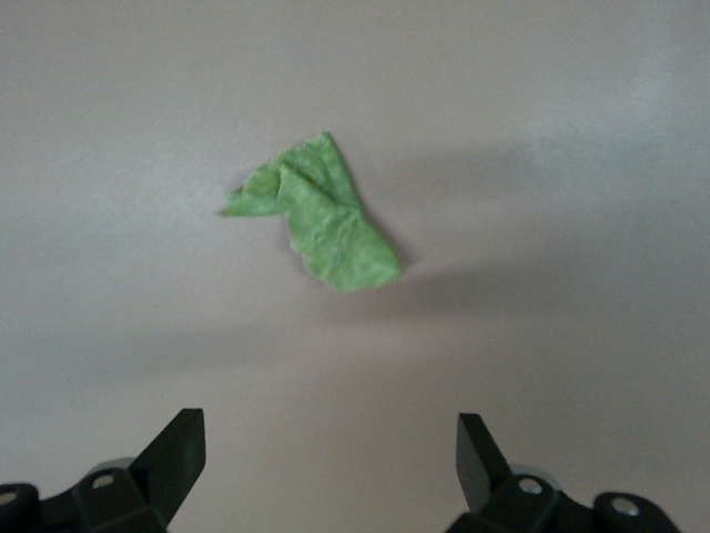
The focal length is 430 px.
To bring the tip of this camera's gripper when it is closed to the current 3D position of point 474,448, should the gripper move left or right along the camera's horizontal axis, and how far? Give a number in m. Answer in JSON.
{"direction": "right", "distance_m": 0.044}

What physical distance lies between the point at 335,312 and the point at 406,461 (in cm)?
13.5

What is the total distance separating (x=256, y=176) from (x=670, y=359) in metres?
0.33

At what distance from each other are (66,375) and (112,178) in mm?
157

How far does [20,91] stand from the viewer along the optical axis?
0.958 ft

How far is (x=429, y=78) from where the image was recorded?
29.0 cm

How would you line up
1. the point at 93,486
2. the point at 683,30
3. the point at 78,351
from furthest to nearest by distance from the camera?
the point at 78,351 → the point at 683,30 → the point at 93,486

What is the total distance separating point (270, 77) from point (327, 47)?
44mm

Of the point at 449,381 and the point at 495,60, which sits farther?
the point at 449,381

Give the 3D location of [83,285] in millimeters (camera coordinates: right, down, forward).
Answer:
(-203, 11, 316)

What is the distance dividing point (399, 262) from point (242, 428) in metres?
0.18

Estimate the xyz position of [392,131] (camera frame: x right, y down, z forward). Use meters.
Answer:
(0.023, -0.096, 0.297)

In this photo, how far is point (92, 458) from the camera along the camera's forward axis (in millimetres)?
341

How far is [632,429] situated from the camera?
1.103 feet

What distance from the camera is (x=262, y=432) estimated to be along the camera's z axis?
337mm

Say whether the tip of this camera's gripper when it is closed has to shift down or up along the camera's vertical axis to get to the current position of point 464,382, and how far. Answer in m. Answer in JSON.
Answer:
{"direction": "down", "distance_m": 0.023}

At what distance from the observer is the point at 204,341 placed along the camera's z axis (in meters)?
0.32

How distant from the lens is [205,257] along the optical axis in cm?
31.2

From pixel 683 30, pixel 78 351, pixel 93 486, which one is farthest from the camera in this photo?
pixel 78 351

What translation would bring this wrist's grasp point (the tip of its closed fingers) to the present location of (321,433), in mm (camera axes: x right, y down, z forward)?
(-19, 65, 173)

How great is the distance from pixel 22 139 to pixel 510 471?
0.36 meters

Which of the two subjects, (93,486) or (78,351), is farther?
(78,351)

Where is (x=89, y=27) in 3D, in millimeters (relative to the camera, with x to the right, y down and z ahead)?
(-180, -163, 285)

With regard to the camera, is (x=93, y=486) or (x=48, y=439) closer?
(x=93, y=486)

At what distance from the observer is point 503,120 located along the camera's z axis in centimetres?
29.5

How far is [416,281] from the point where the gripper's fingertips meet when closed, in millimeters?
169

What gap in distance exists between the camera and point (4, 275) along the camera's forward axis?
0.31 meters
